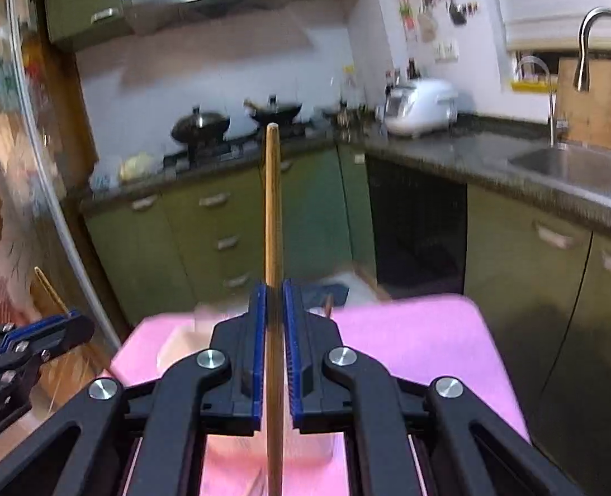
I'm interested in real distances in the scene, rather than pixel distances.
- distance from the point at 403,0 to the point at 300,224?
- 1351 millimeters
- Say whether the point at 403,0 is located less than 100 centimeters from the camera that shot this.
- No
